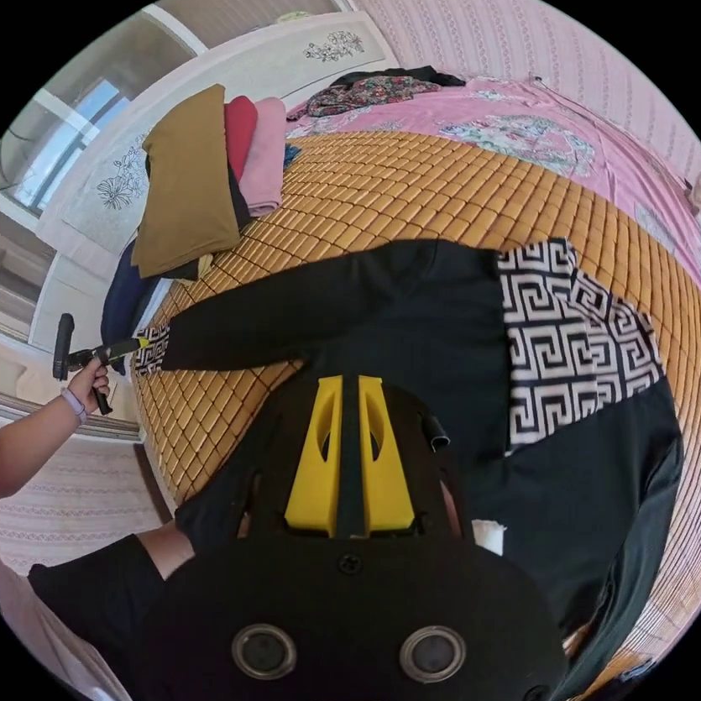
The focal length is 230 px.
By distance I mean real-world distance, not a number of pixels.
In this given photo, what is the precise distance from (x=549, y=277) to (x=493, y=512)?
22.2 centimetres

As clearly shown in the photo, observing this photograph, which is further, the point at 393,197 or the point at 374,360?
the point at 393,197

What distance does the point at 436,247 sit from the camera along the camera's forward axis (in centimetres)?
23.5

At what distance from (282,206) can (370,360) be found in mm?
344

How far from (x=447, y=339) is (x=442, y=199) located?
0.214 meters

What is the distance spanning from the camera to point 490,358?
0.183 m

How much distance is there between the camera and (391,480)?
6.4cm

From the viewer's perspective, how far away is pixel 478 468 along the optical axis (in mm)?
158

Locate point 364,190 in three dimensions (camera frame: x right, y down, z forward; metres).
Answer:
(0.022, -0.249, 0.325)

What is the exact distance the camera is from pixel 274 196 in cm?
36.0

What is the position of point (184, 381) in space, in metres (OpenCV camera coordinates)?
(-0.262, 0.042, 0.316)

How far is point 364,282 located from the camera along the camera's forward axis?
253mm

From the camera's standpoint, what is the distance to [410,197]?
0.959 feet

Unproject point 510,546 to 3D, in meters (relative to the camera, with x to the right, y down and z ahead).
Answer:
(0.134, 0.155, 0.122)

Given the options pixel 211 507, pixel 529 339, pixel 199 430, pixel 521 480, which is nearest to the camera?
pixel 521 480

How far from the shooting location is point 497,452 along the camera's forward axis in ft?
0.519

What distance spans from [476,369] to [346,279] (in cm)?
16.7

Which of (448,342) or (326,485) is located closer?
(326,485)

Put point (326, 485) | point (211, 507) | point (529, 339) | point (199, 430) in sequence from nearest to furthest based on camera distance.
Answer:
1. point (326, 485)
2. point (529, 339)
3. point (211, 507)
4. point (199, 430)

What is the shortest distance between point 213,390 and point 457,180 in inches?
18.03

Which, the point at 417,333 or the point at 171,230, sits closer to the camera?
the point at 417,333

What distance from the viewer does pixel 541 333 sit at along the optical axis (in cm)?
17.0

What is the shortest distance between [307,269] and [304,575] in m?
0.298
